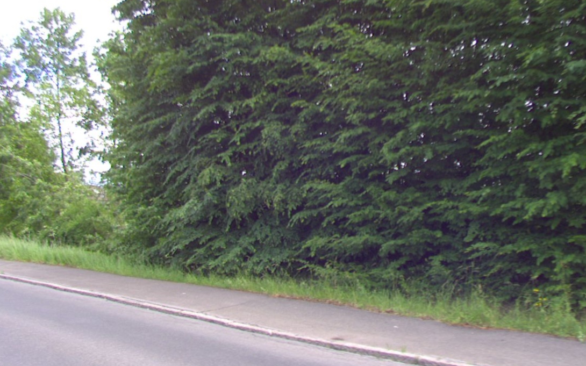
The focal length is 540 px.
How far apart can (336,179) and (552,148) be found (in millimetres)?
5135

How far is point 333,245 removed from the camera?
394 inches

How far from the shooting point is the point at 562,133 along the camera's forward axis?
8.65 m

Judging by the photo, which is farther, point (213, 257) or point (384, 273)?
point (213, 257)

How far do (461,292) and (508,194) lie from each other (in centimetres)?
193

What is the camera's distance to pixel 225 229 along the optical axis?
13.0 m

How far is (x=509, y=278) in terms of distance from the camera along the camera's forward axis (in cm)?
908

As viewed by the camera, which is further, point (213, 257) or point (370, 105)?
point (213, 257)

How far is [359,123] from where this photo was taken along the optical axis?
10.9 m

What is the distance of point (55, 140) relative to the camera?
2654cm

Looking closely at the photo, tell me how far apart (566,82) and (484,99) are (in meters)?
1.92

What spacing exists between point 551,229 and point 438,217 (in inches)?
75.8

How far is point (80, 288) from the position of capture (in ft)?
37.8

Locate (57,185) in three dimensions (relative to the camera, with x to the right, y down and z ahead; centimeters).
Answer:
(-1061, 14, 2472)

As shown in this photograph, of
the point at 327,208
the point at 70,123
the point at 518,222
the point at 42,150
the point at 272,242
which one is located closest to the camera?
the point at 518,222

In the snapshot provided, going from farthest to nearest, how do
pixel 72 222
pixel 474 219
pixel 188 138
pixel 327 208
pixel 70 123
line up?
pixel 70 123
pixel 72 222
pixel 188 138
pixel 327 208
pixel 474 219

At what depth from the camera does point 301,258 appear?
11.8 meters

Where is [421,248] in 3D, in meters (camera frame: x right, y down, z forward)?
(2.42, 1.18, 9.90)

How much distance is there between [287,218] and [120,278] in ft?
14.2

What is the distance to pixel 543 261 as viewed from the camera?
28.9ft

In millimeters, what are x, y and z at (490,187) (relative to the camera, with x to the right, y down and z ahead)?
(3250, 78, 8676)

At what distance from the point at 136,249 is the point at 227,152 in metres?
4.90

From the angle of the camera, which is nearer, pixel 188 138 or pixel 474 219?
pixel 474 219
